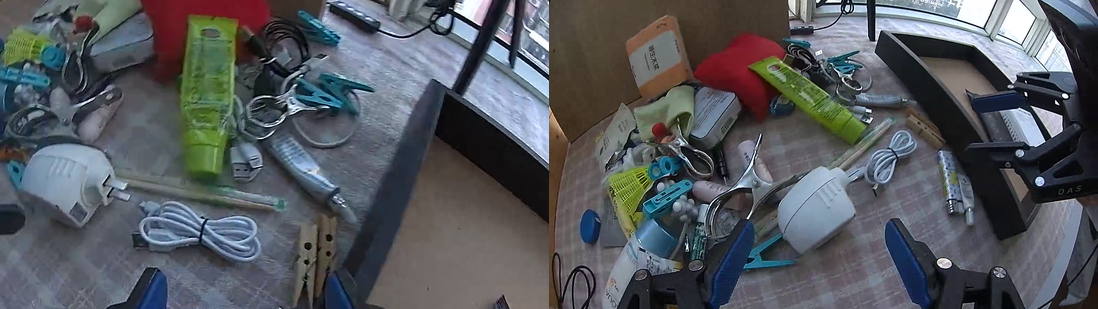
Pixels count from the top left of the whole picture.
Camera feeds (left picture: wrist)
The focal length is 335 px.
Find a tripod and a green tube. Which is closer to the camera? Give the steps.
Tripod: at (493, 6), depth: about 22.2 cm
Green tube: at (210, 92), depth: about 25.5 cm
Depths: 22.2 < 25.5
Closer to the camera: tripod
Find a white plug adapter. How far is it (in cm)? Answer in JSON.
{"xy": [67, 184], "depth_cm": 19.5}
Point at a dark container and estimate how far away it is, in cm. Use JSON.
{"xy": [401, 173], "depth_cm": 19.1}
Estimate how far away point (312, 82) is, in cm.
30.2
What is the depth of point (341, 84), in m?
0.284
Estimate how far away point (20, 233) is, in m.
0.229
